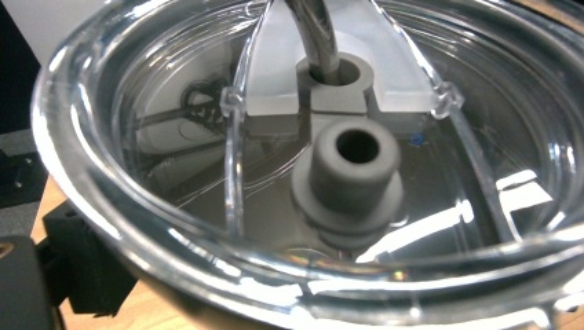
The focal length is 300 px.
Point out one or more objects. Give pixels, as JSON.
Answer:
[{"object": "grey plug", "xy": [354, 171]}, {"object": "metal straw", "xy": [317, 37]}, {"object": "clear lid", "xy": [172, 227]}]

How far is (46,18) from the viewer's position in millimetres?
885

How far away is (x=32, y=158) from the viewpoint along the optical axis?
1.23 meters

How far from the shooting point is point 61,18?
2.965 feet

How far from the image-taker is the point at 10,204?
113.8 centimetres

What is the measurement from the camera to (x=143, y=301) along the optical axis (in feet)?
0.93

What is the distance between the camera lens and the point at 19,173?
1161mm
